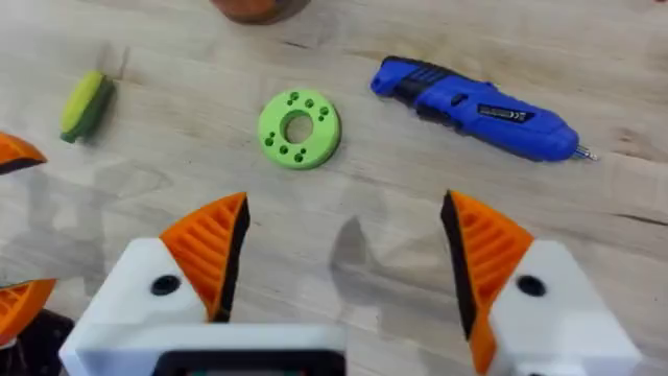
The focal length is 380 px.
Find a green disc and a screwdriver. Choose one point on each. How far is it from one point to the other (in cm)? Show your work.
Green disc: pixel (300, 102), depth ≈ 41.6 cm
Screwdriver: pixel (455, 100), depth ≈ 37.2 cm
Offset in the image plane ≈ 15.6 cm
Depth offset = 41.6 - 37.2 = 4.4 cm
Total distance = √(offset in the image plane² + depth offset²) = √(15.6² + 4.4²) = 16.2 cm
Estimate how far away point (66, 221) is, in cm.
46.8
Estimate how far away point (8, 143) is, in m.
0.291
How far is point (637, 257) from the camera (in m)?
0.361
